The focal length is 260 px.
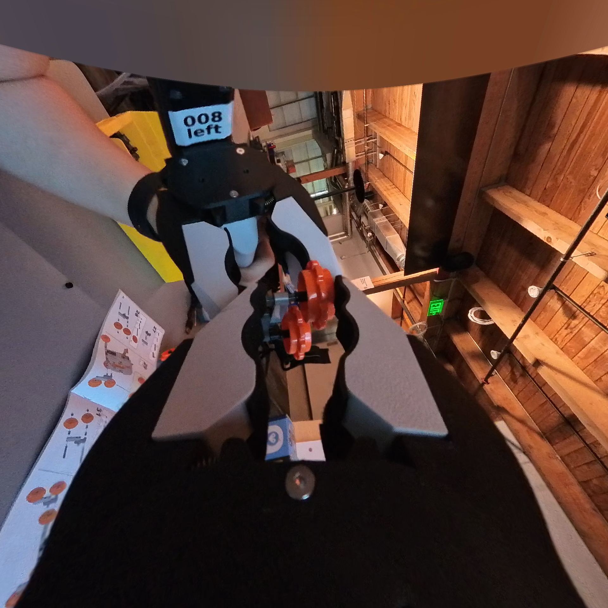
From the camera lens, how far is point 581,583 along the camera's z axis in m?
2.82

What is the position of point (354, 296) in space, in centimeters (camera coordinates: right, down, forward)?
(2.3, -0.3, 11.6)

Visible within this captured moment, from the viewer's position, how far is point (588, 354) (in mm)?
2476

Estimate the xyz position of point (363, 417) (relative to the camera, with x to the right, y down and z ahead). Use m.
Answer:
(0.016, 0.030, 0.068)

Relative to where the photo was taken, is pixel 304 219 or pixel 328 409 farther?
pixel 328 409

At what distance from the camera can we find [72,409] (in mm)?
306

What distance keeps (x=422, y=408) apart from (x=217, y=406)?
5.5 centimetres

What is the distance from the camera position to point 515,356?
3467mm

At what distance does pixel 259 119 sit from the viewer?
251.0 cm

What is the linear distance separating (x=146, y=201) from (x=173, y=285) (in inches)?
16.59

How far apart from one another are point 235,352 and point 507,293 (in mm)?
4200

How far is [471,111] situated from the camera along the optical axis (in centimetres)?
242.0

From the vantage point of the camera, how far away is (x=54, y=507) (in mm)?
269

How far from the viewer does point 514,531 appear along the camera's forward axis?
0.152 ft

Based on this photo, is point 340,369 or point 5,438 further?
point 5,438

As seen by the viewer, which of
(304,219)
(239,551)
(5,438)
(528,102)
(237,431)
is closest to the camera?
(239,551)

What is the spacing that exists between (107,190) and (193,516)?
30.2 cm

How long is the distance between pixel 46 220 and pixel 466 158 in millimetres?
3464

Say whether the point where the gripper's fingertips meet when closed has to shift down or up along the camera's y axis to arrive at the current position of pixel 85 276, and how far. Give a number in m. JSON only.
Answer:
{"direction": "up", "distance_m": 0.027}

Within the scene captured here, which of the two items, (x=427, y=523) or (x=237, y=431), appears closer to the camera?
(x=427, y=523)

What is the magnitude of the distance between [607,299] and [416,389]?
3.35m

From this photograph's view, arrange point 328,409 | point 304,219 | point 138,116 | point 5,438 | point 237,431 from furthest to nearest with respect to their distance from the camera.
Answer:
point 138,116 > point 328,409 > point 5,438 > point 304,219 > point 237,431

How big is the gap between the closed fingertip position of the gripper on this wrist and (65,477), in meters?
0.36

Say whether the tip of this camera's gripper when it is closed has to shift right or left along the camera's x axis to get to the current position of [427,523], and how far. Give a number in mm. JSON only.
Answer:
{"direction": "right", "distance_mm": 23}

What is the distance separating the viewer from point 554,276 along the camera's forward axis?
7.022 ft

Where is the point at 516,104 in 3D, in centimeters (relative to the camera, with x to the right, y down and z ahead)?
(201.7, -189.1, 242.0)

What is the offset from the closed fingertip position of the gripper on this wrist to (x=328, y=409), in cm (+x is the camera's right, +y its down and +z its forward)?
(4.3, 18.8, 26.9)
